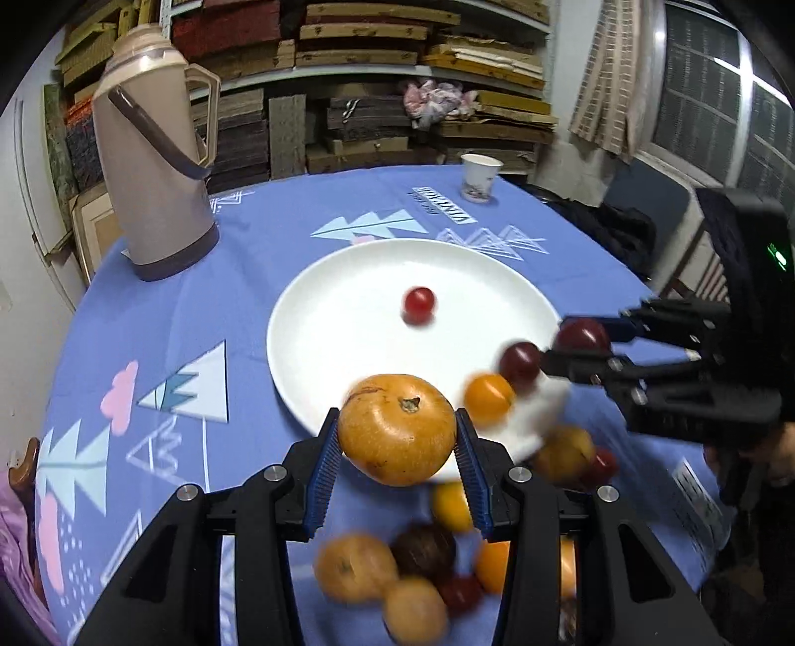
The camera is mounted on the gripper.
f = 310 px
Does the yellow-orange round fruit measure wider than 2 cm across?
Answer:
Yes.
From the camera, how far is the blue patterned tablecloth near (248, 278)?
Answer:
33.4 cm.
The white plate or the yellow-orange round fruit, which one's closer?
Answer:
The yellow-orange round fruit.
